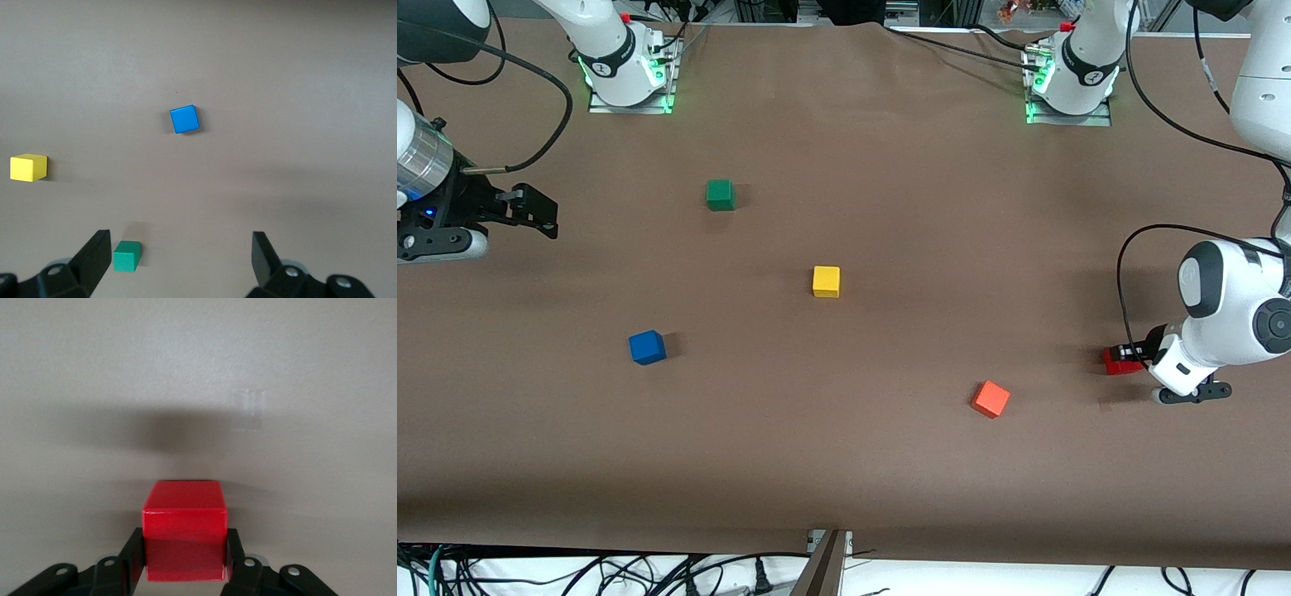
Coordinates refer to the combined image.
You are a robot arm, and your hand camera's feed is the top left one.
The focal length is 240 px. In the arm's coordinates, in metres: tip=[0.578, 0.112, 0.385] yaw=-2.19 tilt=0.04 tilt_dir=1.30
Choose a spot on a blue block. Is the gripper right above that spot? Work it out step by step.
Blue block: pixel (184, 118)
Where the gripper would land: (200, 153)
Offset right in the picture ≈ -0.030 m
Offset up in the picture ≈ 0.080 m
Picture right, in the arm's axes = (cos(yaw), sin(yaw)) = (cos(-2.19), sin(-2.19)) = (-0.580, -0.814)
Picture up, in the arm's axes = (-sin(yaw), cos(yaw)) = (0.814, -0.580)
Move = offset right × picture right + offset up × picture up = -0.030 × (-0.580, -0.814) + 0.080 × (0.814, -0.580) = (0.083, -0.022) m
Target = tip + move = (0.578, 0.112) + (0.083, -0.022) = (0.661, 0.090) m
Length of the move = √(0.083² + (-0.022)²) = 0.086 m
Lined up (within 0.02 m)? 0.086 ≥ 0.02, so no
